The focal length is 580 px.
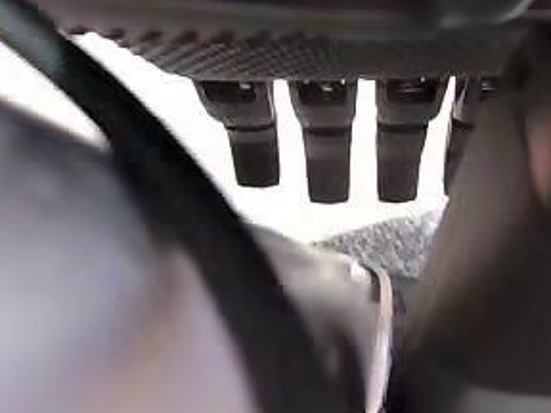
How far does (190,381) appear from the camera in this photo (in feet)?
0.252

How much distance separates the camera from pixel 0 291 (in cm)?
7.1

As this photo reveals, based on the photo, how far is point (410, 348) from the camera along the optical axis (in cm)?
8.2

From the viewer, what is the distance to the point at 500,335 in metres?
0.063

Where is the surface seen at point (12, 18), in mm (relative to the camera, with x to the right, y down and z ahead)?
(-29, -21, 71)

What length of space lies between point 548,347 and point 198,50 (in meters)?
0.063

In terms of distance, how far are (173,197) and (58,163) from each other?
1.5cm

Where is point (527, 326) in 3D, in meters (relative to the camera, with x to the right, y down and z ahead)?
(0.027, 0.013, 0.059)

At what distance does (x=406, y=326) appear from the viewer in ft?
0.280

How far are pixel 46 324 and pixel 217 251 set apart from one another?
0.074 ft

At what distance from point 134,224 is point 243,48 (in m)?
0.029

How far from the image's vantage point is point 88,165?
0.085 meters

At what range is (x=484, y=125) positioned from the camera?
0.072 metres

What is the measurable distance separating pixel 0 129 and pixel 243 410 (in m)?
0.048

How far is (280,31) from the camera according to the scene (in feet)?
0.251

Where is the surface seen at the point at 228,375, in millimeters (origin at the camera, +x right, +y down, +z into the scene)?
(-6, 23, 79)

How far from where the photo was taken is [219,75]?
10.2 centimetres
